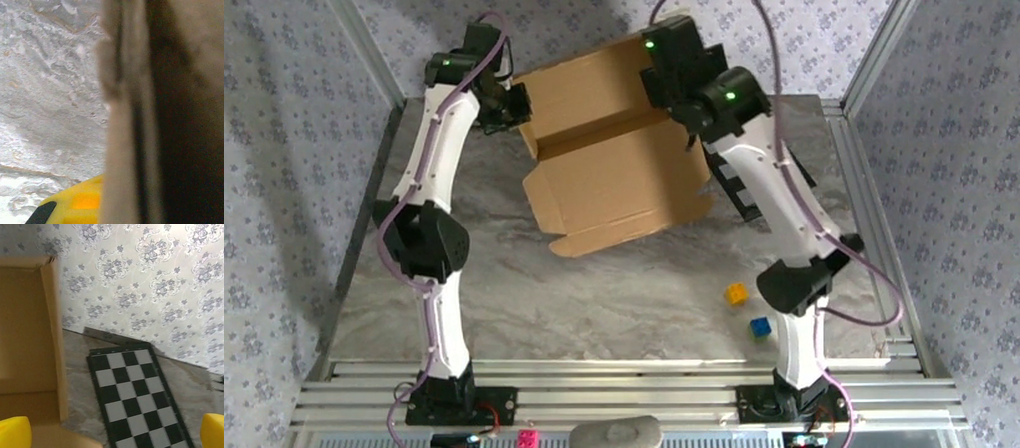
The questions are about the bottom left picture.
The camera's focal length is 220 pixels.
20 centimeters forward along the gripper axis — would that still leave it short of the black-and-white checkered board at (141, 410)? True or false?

True

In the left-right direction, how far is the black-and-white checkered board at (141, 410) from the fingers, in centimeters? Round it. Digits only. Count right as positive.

6

